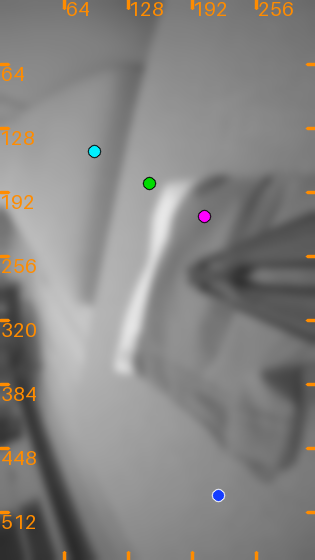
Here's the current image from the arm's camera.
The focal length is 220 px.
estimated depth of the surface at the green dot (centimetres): 26.2
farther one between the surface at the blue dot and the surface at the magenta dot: surface at the blue dot
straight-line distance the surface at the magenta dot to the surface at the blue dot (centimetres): 25.3
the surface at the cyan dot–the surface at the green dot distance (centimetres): 28.2
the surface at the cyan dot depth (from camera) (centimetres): 45.9
